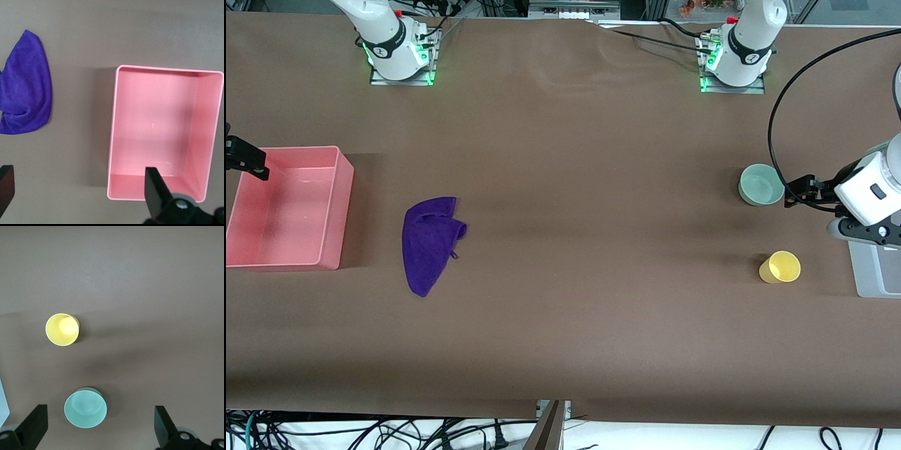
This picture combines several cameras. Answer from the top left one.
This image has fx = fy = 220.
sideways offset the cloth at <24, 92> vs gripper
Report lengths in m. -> 0.169 m to the left
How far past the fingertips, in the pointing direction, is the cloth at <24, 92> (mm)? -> 405 mm
